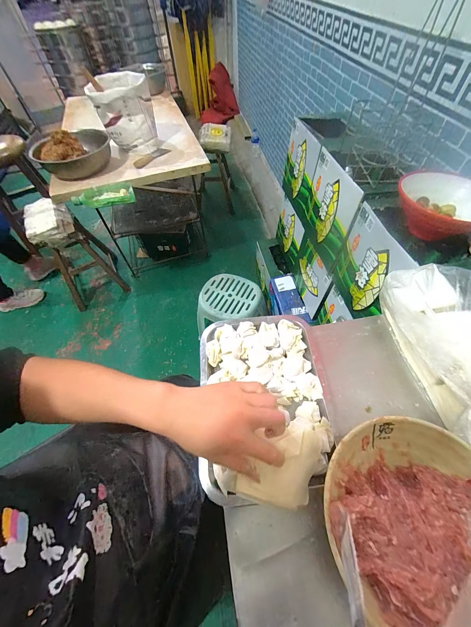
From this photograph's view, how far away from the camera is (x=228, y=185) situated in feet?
7.071

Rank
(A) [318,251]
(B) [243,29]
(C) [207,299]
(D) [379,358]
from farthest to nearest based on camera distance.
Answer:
(B) [243,29]
(C) [207,299]
(A) [318,251]
(D) [379,358]

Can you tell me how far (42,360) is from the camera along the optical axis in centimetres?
31.9

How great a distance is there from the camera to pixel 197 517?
41.3cm

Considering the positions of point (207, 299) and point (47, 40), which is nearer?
point (207, 299)

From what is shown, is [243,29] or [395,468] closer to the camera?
[395,468]

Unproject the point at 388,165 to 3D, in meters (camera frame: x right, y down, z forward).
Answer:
(0.386, -0.373, 0.617)

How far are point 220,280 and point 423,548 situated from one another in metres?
1.022

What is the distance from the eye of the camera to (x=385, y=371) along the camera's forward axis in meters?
0.397

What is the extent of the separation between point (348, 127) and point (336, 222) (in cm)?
23.4

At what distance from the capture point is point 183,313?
1.465 metres

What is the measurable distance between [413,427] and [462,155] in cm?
58.9

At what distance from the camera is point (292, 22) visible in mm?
1067

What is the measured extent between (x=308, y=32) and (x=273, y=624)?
1.627m

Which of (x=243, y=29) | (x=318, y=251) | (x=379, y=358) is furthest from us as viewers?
(x=243, y=29)

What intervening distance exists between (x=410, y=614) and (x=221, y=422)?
23.2 centimetres

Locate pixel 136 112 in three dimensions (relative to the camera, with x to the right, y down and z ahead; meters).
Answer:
(-0.423, -0.862, 1.064)

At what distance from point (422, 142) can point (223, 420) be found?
740mm

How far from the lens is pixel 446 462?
0.292 meters

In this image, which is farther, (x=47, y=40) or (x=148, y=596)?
(x=47, y=40)

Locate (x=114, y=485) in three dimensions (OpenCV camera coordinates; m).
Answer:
(-0.170, 0.243, 0.362)

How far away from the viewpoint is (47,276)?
1.666m

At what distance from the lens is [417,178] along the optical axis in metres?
0.506
